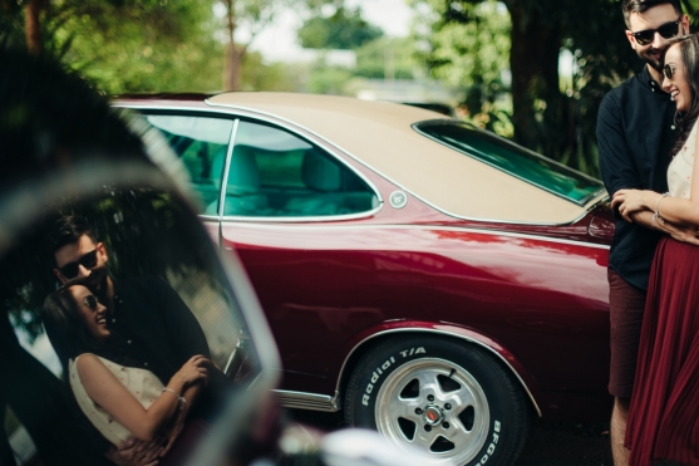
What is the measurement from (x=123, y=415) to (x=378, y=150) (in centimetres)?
284

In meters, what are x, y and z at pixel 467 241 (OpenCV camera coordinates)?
(0.48, 0.04, 3.42)

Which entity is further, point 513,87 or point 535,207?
point 513,87

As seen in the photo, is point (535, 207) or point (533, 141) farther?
point (533, 141)

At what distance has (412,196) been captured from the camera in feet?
11.9

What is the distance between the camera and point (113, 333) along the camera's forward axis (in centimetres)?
104

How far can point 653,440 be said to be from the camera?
9.31 ft

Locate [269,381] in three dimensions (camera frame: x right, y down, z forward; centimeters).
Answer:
(-14, 26, 151)

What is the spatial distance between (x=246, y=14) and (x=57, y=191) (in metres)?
41.6

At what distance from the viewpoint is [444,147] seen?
12.7 feet

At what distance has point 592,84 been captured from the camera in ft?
26.1

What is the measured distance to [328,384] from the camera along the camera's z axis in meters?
3.65

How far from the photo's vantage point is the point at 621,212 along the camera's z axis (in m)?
2.91

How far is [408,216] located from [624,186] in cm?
95

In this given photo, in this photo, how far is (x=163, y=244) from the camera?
48.8 inches

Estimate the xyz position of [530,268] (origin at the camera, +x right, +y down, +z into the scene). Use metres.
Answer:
(0.70, 0.14, 3.29)

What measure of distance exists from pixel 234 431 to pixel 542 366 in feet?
7.49

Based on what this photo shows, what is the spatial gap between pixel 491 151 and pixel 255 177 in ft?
3.80

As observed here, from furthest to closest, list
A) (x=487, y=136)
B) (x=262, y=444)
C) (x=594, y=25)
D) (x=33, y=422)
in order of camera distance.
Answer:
(x=594, y=25)
(x=487, y=136)
(x=262, y=444)
(x=33, y=422)

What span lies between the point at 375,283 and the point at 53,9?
20377mm

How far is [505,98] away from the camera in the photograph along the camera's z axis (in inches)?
476

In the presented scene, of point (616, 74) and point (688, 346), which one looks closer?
point (688, 346)

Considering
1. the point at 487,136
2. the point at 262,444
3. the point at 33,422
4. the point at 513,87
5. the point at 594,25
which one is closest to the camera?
the point at 33,422
